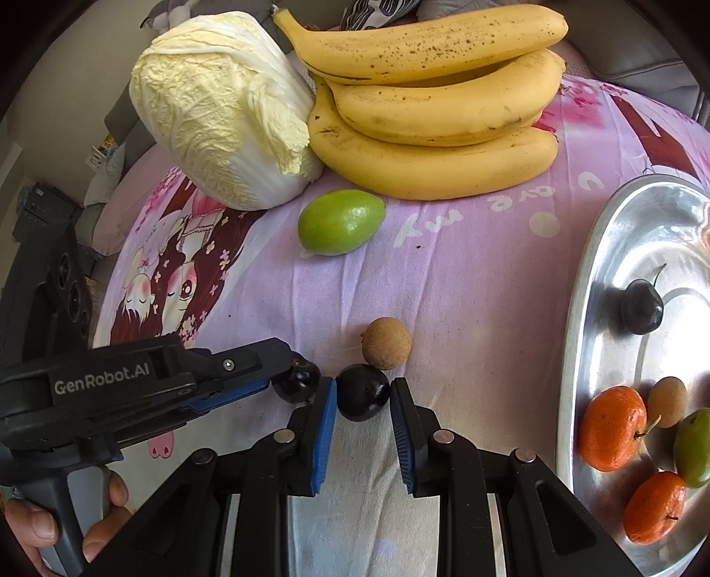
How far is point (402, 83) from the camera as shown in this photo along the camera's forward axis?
0.375ft

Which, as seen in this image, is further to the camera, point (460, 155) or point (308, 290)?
point (308, 290)

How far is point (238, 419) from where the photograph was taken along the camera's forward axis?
0.543 feet

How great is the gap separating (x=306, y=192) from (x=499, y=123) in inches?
6.00

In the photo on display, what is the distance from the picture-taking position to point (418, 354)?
0.441 ft

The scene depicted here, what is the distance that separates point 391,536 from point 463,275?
0.14 metres

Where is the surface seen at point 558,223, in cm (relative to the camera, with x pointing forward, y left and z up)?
(11.8, -11.3, 5.1)

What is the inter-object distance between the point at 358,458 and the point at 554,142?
0.23 m

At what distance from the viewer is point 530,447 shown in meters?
0.10

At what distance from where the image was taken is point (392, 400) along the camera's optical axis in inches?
4.41

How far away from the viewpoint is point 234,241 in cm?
22.3

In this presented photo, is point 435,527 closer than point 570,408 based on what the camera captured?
No

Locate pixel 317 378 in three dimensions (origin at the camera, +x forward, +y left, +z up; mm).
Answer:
(139, 22, -34)

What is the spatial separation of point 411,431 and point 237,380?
0.246ft

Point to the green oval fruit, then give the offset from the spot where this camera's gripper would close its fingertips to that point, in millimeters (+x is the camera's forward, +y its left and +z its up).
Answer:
[341, 221], offset (17, 12, 88)

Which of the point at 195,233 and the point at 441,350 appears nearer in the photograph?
the point at 441,350

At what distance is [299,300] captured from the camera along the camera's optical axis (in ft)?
0.56

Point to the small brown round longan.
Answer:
(386, 343)

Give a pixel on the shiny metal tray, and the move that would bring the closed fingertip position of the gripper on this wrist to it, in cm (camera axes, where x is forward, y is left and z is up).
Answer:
(590, 311), offset (-4.4, -9.7, 3.7)

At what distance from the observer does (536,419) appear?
0.10 meters
